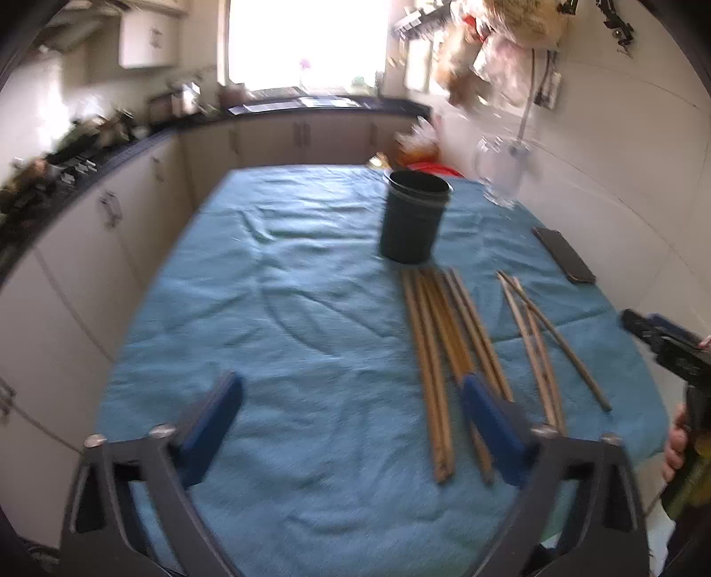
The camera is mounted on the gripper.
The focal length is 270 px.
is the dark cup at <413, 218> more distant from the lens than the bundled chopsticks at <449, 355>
yes
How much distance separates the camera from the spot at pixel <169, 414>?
The spot at pixel <169, 414> is at a depth of 0.174 m.
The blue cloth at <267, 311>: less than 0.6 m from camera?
yes
